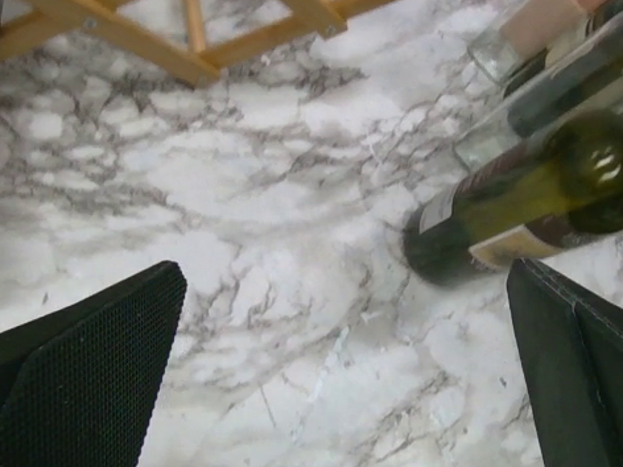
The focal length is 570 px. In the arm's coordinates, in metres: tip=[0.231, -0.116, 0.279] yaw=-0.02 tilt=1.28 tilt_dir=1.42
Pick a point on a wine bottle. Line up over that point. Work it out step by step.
Wine bottle: at (617, 67)
Going straight down, the gripper lands at: (196, 369)
Offset right in the picture ≈ 0.276 m
Offset up in the picture ≈ 0.223 m
Picture right, in the arm's axes = (cos(yaw), sin(yaw)) = (cos(-0.02), sin(-0.02)) = (1.000, -0.020)
Picture up, in the arm's axes = (-sin(yaw), cos(yaw)) = (0.020, 1.000)
Move = offset right × picture right + offset up × picture up = 0.276 × (1.000, -0.020) + 0.223 × (0.020, 1.000) = (0.280, 0.217) m
Goal = tip + move = (0.231, -0.116) + (0.280, 0.217) = (0.511, 0.101) m
Length of the move = √(0.280² + 0.217²) = 0.354 m
Already lined up (within 0.02 m)? 0.354 ≥ 0.02, so no
